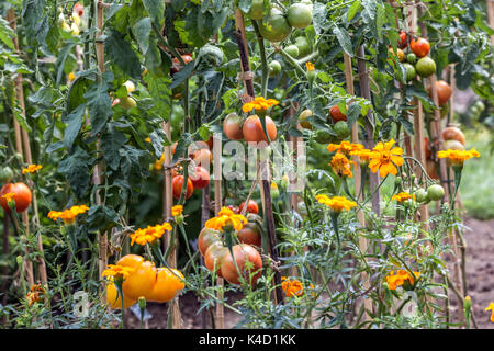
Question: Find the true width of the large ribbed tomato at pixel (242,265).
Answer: Approximately 0.07 m

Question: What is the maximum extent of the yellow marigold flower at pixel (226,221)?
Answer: Approximately 0.07 m

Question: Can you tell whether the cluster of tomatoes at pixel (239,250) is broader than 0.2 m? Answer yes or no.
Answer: No

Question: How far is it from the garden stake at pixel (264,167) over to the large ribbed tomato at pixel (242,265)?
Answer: Approximately 0.18 m

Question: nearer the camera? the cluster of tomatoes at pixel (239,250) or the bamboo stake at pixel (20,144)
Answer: The cluster of tomatoes

